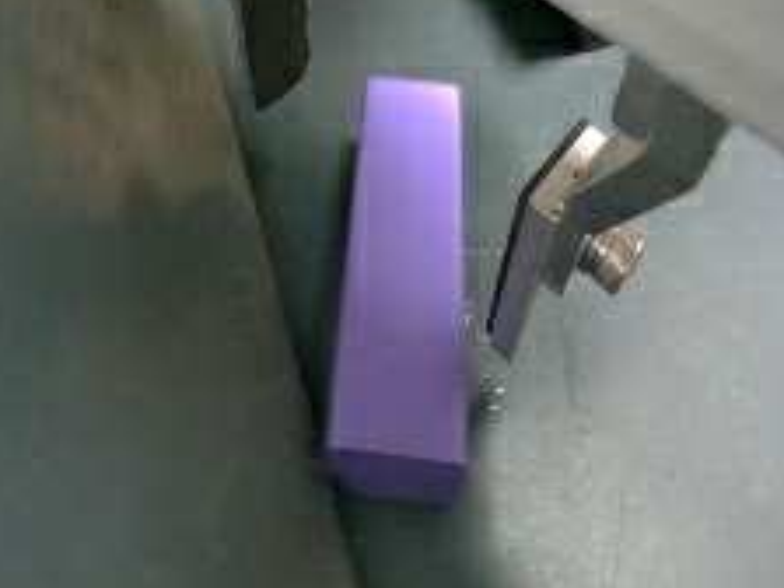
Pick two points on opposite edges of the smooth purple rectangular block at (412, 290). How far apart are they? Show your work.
True span ~ 3.1 cm
Endpoints: (344, 290), (463, 290)
Span in the image = 463 - 344 = 119 px
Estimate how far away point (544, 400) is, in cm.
15.3
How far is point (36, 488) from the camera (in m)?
0.08
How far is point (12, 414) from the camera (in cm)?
8.4
